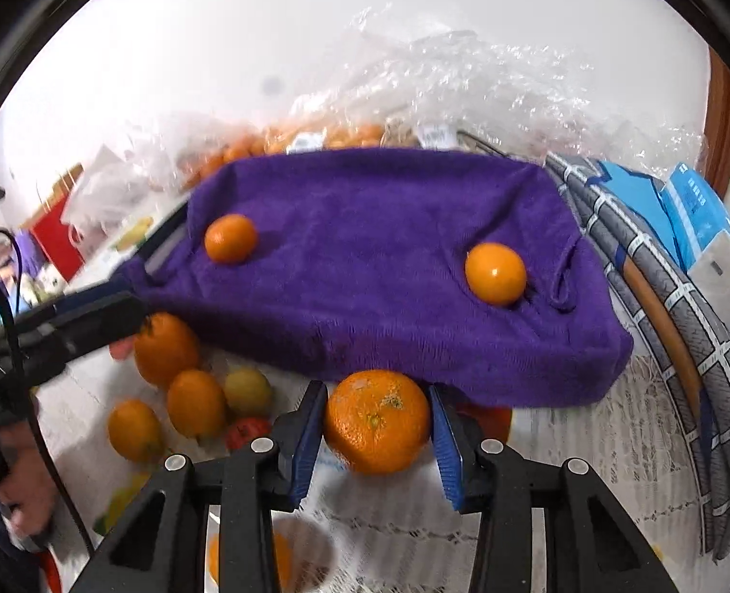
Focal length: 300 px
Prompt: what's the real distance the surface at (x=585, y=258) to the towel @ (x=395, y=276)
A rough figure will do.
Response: 11 centimeters

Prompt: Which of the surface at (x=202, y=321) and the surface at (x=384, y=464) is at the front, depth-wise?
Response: the surface at (x=384, y=464)

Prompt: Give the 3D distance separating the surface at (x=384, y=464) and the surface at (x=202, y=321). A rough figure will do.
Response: 11 centimeters

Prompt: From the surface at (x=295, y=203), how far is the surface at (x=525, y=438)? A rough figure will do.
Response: 25 centimeters

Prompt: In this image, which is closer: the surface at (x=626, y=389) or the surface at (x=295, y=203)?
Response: the surface at (x=626, y=389)

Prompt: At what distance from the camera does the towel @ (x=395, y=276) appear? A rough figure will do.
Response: 17 centimeters

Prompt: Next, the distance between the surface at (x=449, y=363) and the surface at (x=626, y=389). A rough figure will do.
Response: 11 centimeters

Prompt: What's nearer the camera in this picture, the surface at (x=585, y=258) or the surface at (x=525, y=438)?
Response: the surface at (x=525, y=438)

